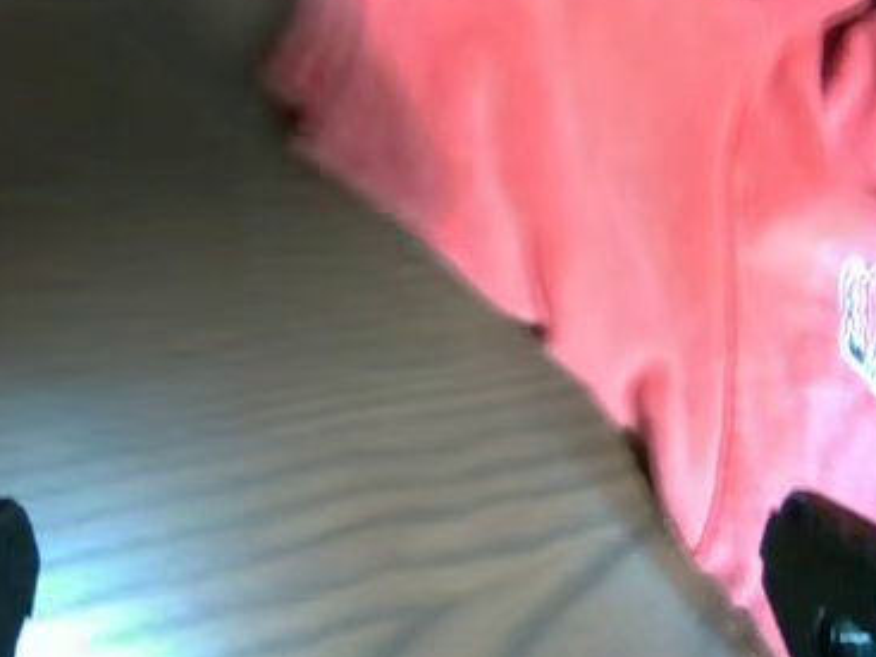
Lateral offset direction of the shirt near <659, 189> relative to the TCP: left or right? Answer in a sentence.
Relative to my fingers, the shirt near <659, 189> is on my right.
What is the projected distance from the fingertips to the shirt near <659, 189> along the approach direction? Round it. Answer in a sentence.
To be level with the shirt near <659, 189>, the gripper must still advance 14 centimeters.
